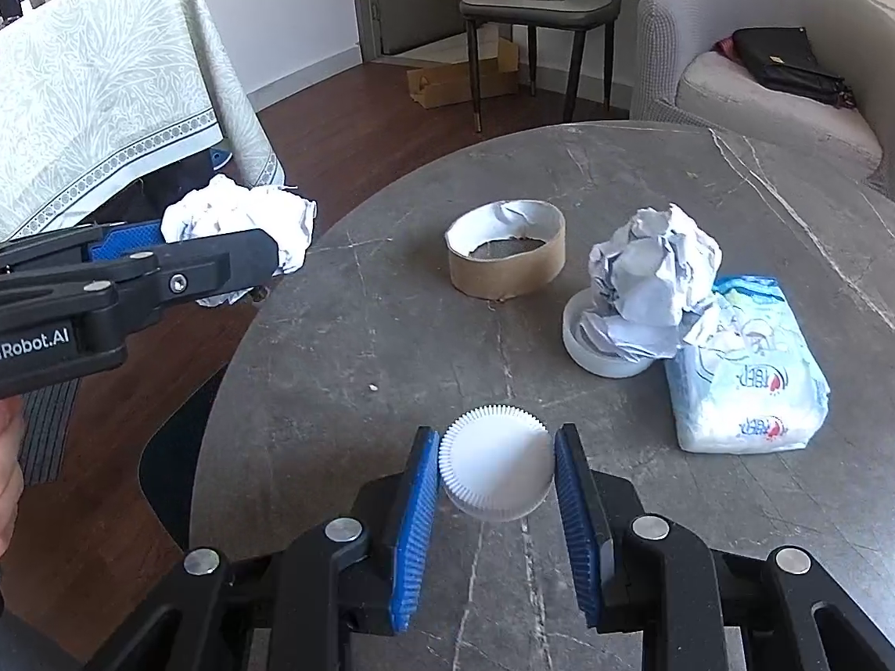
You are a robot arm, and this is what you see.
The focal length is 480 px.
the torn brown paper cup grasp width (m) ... 0.048
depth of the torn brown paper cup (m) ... 0.196
